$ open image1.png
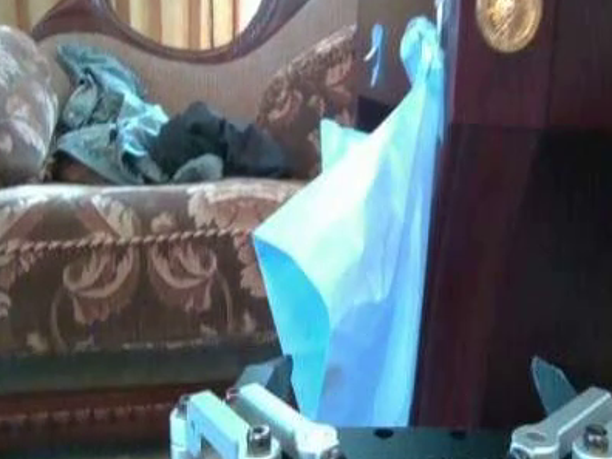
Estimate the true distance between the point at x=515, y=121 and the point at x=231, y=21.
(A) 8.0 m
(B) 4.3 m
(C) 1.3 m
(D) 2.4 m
(D)
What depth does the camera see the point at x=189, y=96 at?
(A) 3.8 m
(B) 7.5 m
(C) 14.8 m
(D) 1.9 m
(D)
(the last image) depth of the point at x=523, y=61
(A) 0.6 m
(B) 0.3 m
(B)
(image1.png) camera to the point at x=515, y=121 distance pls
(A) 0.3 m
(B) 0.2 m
(A)
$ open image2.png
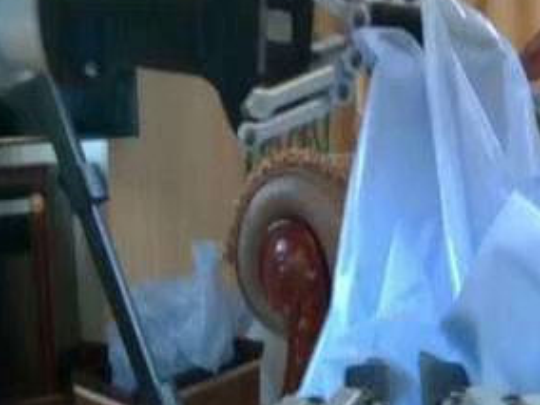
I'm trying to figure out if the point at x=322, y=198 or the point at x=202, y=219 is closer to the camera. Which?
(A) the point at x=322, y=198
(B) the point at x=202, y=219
(A)
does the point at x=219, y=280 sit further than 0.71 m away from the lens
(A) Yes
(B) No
(A)
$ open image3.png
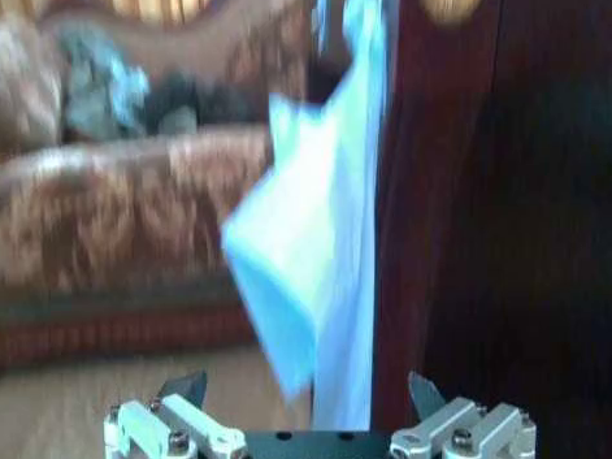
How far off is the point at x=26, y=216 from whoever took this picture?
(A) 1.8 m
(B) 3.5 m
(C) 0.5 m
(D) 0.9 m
(D)
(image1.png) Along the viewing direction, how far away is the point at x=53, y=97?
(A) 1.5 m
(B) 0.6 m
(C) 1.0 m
(A)
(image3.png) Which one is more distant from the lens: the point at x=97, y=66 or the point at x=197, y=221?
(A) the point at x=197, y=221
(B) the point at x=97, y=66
(B)
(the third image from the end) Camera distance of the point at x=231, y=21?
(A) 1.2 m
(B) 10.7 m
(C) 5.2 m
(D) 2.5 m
(D)
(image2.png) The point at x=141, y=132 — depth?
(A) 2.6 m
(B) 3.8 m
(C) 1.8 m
(A)
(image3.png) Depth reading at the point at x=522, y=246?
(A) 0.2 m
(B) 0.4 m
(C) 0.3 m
(B)
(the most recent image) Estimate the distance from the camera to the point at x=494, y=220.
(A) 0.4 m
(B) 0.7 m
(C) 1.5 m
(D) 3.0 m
(A)
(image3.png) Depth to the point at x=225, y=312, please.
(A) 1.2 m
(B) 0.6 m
(A)
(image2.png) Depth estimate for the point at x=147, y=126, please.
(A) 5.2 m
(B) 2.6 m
(B)
